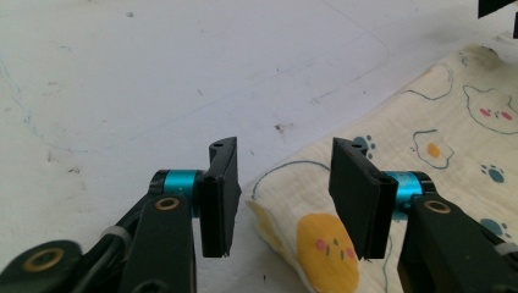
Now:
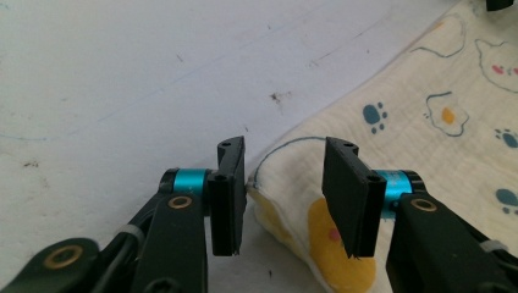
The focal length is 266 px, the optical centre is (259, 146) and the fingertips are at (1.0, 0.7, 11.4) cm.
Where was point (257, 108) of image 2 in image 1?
[262, 135]
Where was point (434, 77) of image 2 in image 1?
[420, 116]
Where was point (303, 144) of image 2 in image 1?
[299, 166]
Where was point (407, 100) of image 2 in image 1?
[394, 135]
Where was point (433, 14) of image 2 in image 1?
[425, 62]
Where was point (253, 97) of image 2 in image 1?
[260, 126]
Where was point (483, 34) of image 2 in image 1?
[471, 81]
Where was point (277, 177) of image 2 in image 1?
[272, 191]
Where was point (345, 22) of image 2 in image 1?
[344, 67]
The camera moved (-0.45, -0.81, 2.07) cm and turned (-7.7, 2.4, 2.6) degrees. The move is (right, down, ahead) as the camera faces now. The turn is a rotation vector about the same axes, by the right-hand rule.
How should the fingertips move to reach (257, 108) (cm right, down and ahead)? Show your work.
In image 1: (262, 135)
Lens distortion: small
Corrected for the turn = (262, 135) rotated by (7.7, -2.4, -2.6) degrees = (249, 99)
Shift in y = 99 − 108 = -9 px, too small to triangulate
Depth ≈ 14.1 cm
Right of the camera = (x − centre x) × depth ÷ focal length = (257 − 259) × 14.1 ÷ 266 = -0.1 cm
Down from the camera = (y − centre y) × depth ÷ focal length = (108 − 146) × 14.1 ÷ 266 = -2.0 cm
Offset = (right, down, depth) − fingertips = (-0.1, -2.0, 14.1) − (1.0, 0.7, 11.4) = (-1.1, -2.7, 2.7) cm
Between the fingers? no
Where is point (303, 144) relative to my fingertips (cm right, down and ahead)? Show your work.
In image 1: (299, 166)
Lens distortion: small
Corrected for the turn = (299, 166) rotated by (7.7, -2.4, -2.6) degrees = (288, 129)
Shift in x = 288 − 303 = -15 px
Pixels from centre = 288 − 259 = 29 px
Depth = (focal length × move right − pixels from centre × move ahead) ÷ shift = (266 × (-0.45) − 29 × 2.07) ÷ (-15) = (-119.7 − 60.03) ÷ (-15) = -179.73 ÷ (-15) = 12.0 cm
Right of the camera = (x − centre x) × depth ÷ focal length = (303 − 259) × 12.0 ÷ 266 = 2.0 cm
Down from the camera = (y − centre y) × depth ÷ focal length = (144 − 146) × 12.0 ÷ 266 = -0.1 cm
Offset = (right, down, depth) − fingertips = (2.0, -0.1, 12.0) − (1.0, 0.7, 11.4) = (1.0, -0.8, 0.6) cm
Between the fingers? maybe
